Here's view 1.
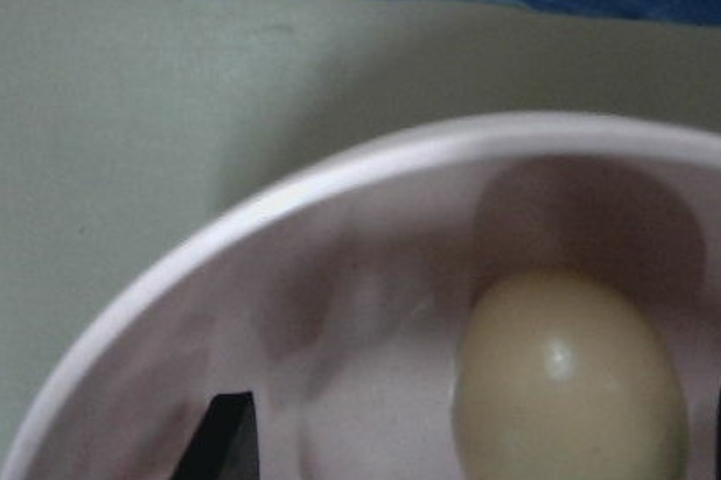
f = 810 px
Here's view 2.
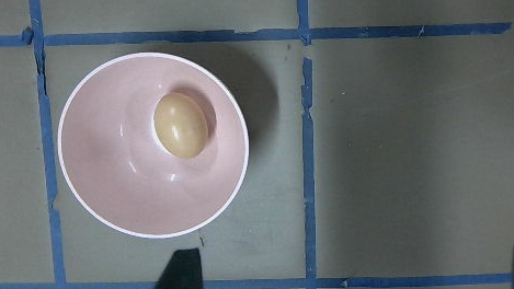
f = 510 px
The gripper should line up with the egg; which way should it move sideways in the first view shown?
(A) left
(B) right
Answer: B
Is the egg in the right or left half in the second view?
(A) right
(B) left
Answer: B
